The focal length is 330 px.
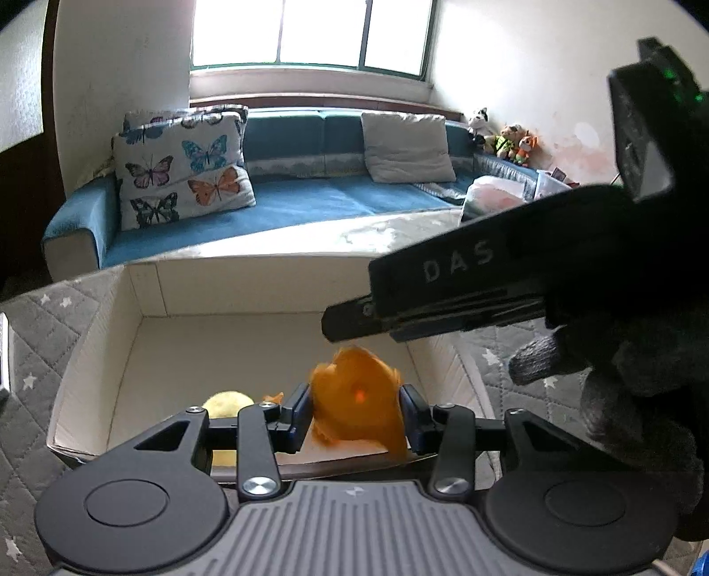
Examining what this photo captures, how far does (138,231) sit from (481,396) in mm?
1361

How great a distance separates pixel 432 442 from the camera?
3.86 inches

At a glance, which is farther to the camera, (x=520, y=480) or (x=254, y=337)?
(x=254, y=337)

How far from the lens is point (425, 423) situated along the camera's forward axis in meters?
0.102

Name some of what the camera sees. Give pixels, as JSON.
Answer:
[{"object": "window", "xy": [309, 33]}]

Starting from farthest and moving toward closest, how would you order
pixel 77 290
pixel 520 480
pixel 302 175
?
1. pixel 302 175
2. pixel 77 290
3. pixel 520 480

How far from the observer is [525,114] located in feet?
5.918

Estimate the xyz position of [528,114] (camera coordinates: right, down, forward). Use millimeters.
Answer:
(1213, -1399, 1784)

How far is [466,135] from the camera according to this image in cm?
203.5

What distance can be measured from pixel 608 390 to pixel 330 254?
24.8 cm

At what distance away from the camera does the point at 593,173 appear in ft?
4.996

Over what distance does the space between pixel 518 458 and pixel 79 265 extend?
1.219 meters

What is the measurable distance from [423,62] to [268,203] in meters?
2.311

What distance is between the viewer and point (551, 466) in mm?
60

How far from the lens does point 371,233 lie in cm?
50.7

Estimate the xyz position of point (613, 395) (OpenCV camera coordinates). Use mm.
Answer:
(84, 27, 81)

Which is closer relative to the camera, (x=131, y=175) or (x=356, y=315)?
(x=356, y=315)

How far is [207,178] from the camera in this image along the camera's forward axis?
4.068ft
